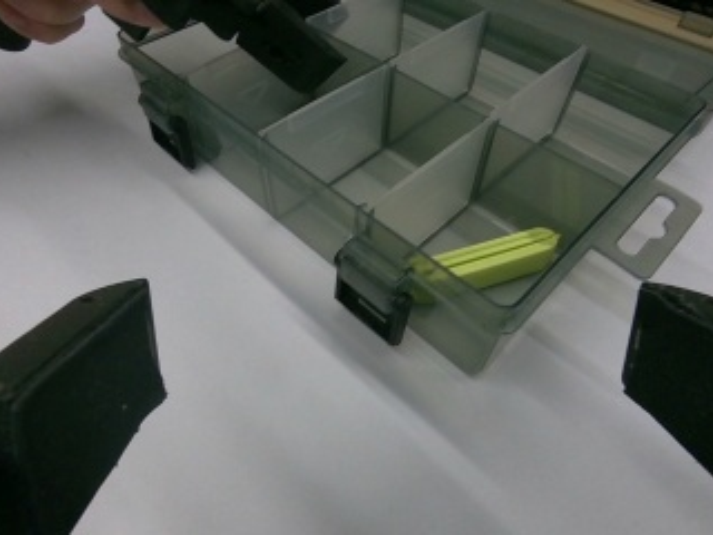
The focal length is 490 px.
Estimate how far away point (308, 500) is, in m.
0.13
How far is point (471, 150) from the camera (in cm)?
16.8
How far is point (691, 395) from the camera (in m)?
0.07
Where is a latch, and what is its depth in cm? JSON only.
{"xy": [375, 284], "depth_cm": 14.1}
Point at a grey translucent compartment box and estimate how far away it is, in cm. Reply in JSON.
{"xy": [504, 112], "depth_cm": 17.1}
